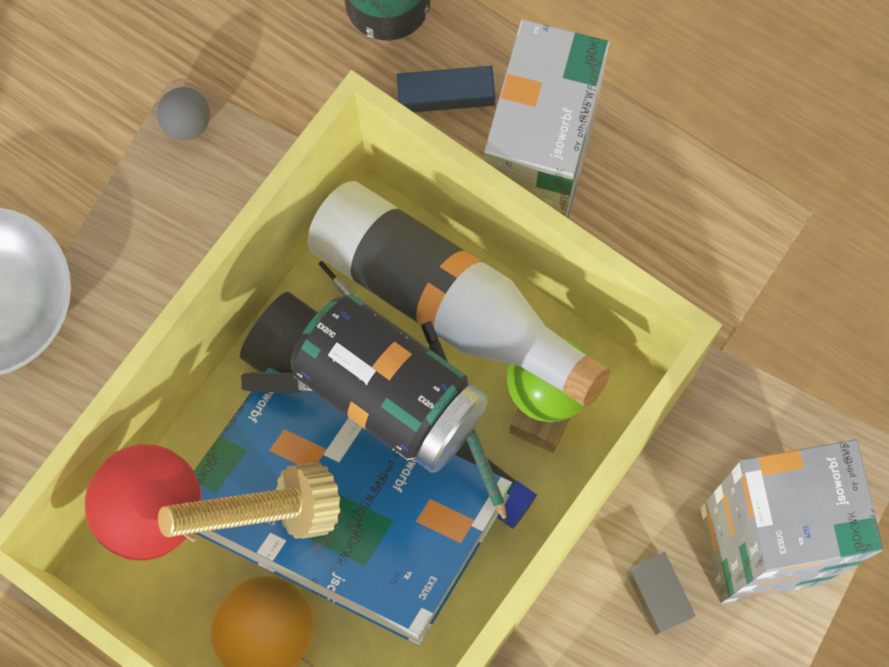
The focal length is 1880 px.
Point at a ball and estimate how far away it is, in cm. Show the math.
Location: (183, 113)
Opposite edges: (157, 113), (210, 113)
Apparent size = 210 - 157 = 53 px
Actual size: about 3.9 cm
Depth = focal length * actual size / apparent size = 1880 * 3.9 / 53 = 138.3 cm
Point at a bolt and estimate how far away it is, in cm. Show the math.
Location: (290, 502)
Opposite edges: (158, 524), (337, 495)
Apparent size = sqrt((337 - 158)^2 + (524 - 495)^2) = 181 px
Actual size: about 11.9 cm
Depth = focal length * actual size / apparent size = 1880 * 11.9 / 181 = 123.6 cm
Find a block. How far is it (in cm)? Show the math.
Location: (447, 89)
Opposite edges: (397, 93), (493, 85)
Apparent size = sqrt((493 - 397)^2 + (93 - 85)^2) = 96 px
Actual size: about 7.3 cm
Depth = focal length * actual size / apparent size = 1880 * 7.3 / 96 = 143.0 cm
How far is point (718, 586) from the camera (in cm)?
133.6
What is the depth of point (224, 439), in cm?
128.9
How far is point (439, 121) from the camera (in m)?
1.43
